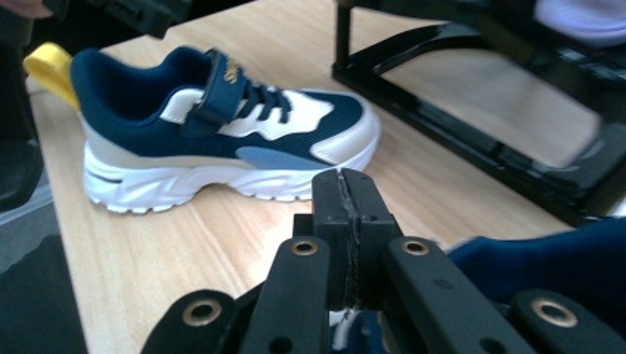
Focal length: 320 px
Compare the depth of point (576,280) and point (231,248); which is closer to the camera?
point (576,280)
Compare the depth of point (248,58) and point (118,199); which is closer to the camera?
point (118,199)
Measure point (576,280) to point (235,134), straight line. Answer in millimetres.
181
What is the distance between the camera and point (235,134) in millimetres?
206
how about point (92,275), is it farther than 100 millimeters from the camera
yes
